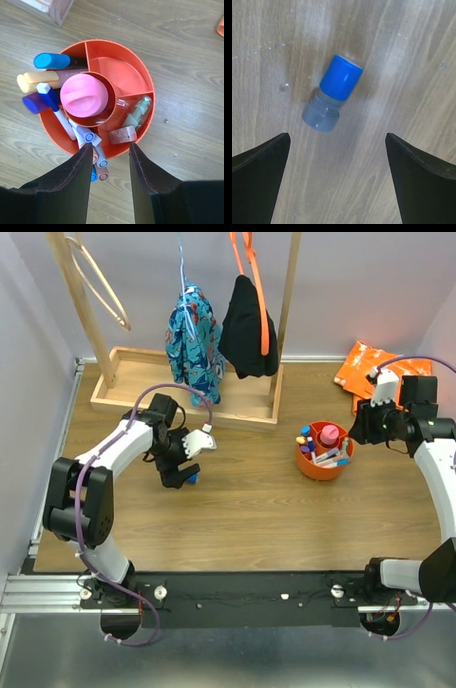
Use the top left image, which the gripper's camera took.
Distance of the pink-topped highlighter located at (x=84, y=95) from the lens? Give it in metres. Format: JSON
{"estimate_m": 0.175}
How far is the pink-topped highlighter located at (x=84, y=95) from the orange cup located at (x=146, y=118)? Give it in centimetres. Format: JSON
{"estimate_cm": 10.7}
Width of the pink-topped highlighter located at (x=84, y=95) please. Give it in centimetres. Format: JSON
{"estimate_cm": 4.5}
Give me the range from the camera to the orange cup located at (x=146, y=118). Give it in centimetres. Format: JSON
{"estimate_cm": 25.6}
